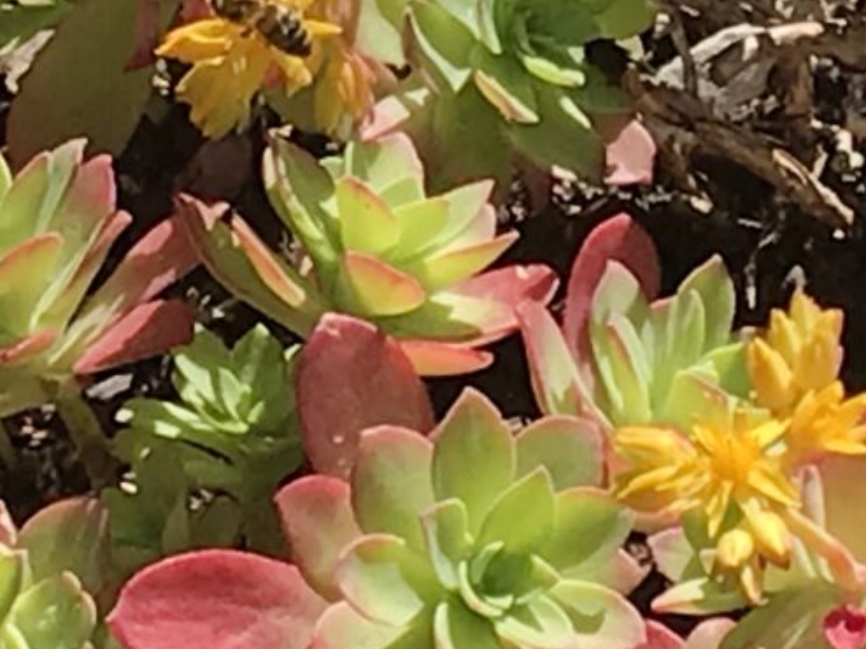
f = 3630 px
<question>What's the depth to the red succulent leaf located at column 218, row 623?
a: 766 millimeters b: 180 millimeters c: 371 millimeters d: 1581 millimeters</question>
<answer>c</answer>
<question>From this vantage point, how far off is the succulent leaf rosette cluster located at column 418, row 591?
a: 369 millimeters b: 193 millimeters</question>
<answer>a</answer>
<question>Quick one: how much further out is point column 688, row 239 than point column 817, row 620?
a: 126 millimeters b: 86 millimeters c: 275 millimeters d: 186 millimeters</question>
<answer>b</answer>
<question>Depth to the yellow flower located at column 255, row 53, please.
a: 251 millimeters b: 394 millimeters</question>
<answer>b</answer>
